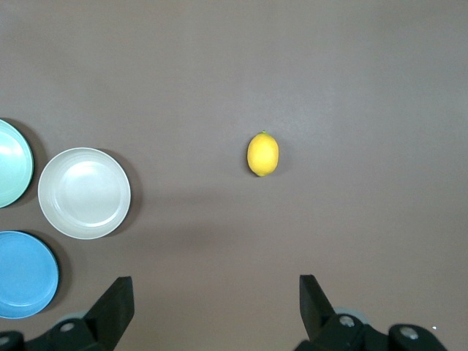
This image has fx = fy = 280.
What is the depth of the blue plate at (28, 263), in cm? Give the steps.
Physical span ~ 18.6 cm
Opposite edges: (29, 235), (29, 316)
Span in pixels = 316 - 235 = 81 px
Distance = focal length * physical span / span in pixels = 280 * 18.6 / 81 = 64.3 cm
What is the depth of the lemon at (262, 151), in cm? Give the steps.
Physical span ~ 9.1 cm
Opposite edges: (262, 131), (262, 175)
Span in pixels = 175 - 131 = 44 px
Distance = focal length * physical span / span in pixels = 280 * 9.1 / 44 = 57.9 cm
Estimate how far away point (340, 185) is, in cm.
62.7
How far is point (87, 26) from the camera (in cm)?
60.3
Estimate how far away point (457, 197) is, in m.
0.627
